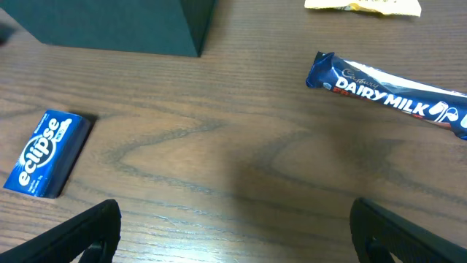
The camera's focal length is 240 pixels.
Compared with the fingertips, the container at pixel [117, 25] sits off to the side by 4.3 in to the left.
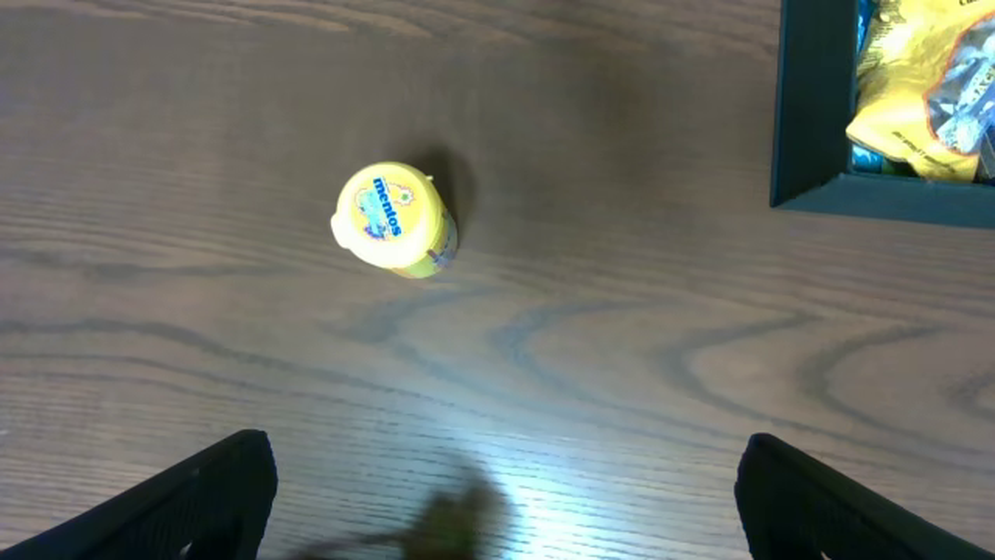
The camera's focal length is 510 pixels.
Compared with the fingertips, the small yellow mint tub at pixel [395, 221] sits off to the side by 2.1 in to the left.
